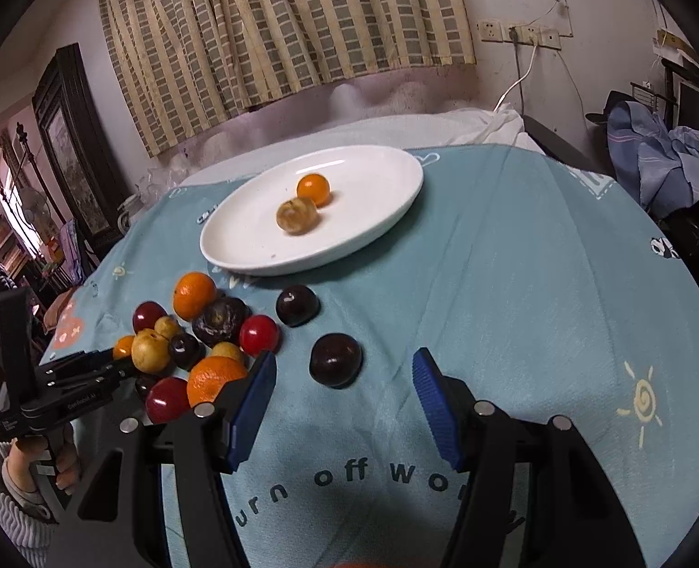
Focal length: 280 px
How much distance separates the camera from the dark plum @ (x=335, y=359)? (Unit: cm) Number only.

15.1

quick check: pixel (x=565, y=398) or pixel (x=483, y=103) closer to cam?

pixel (x=565, y=398)

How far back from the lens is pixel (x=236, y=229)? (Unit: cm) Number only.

32.1

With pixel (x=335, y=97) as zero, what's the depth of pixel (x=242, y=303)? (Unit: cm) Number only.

-67.3

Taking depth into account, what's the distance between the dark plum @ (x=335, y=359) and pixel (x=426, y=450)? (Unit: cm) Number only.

6.9

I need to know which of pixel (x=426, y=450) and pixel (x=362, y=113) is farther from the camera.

pixel (x=362, y=113)

